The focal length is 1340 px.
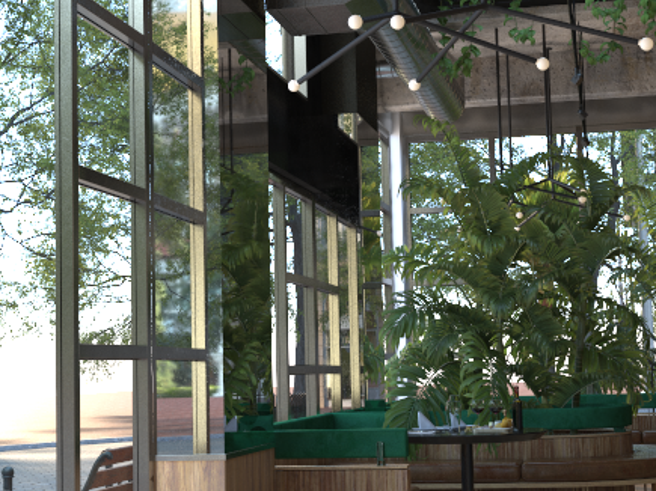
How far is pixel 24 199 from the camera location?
5643 mm

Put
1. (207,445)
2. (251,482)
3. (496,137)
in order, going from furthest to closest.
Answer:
(496,137) → (251,482) → (207,445)

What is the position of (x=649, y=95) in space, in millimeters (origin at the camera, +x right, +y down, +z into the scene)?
(3379, -1581, 14076)

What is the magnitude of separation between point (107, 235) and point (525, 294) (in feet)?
15.7

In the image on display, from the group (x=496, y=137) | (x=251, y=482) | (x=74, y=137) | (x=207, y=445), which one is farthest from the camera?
(x=496, y=137)

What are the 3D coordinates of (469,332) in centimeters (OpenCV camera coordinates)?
(112, 68, 1055)

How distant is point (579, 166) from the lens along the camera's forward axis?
11214 mm

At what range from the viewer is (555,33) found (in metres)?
13.3

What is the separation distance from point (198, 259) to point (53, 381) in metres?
1.31

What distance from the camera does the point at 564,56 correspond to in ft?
46.0

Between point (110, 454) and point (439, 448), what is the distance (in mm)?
4463

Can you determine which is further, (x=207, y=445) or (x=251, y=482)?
(x=251, y=482)

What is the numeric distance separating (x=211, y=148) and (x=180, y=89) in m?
0.36

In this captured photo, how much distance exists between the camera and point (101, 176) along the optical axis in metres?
6.36

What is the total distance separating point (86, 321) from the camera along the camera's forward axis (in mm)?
6253

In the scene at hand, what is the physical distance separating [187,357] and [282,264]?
10.0 feet

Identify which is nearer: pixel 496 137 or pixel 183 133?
pixel 183 133

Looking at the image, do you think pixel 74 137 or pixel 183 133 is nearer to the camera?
pixel 74 137

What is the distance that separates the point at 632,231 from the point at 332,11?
7.43m

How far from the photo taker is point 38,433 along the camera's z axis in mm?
5678

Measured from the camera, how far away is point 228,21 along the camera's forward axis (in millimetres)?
7242

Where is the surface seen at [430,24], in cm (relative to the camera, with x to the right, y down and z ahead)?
(48, -105, 635)

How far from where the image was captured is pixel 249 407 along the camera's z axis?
289 inches
